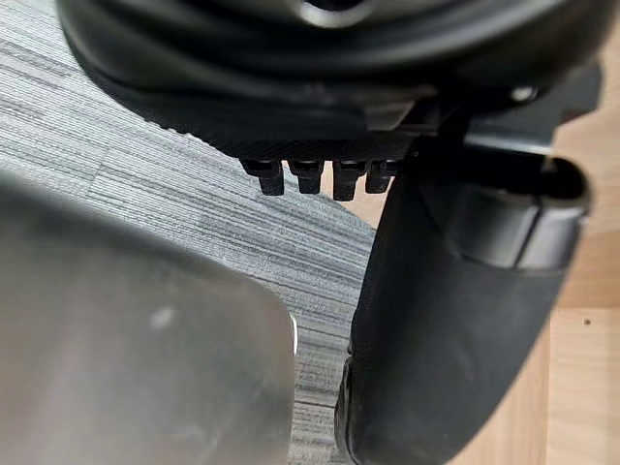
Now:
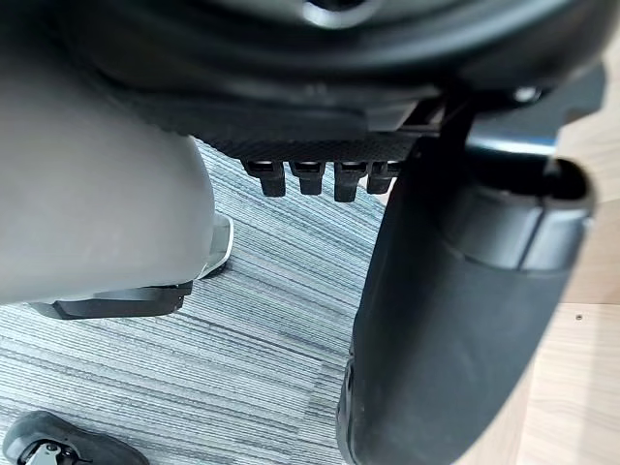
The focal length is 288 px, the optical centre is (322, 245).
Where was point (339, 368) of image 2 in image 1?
hidden
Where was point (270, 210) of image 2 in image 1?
[267, 254]
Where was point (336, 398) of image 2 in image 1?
hidden
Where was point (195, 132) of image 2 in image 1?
on the gripper
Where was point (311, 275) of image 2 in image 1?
[317, 316]
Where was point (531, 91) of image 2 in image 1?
on the gripper
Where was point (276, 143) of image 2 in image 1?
on the gripper
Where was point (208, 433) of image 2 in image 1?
out of view
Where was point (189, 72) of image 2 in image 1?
on the gripper
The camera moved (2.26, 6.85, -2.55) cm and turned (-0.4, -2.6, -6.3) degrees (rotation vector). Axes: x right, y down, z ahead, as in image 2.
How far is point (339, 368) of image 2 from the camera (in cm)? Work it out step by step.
Same point in image 1: hidden, so can't triangulate
Depth by eye: about 55.5 cm
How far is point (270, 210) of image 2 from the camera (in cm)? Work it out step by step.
Same point in image 1: (267, 254)
Lens distortion: small
With the camera's turn undone = (267, 254) rotated by (0.4, 2.6, 6.3) degrees = (280, 247)
Disparity in y = 247 - 210 = 37 px
Pixels from centre = 247 - 245 = 2 px
Depth = (focal length * move down - pixels from centre * move ahead) / disparity = (288 * 6.85 - 2 * (-2.55)) / 37 = (1972.8 - (-5.1)) / 37 = 1977.9 / 37 = 53.5 cm
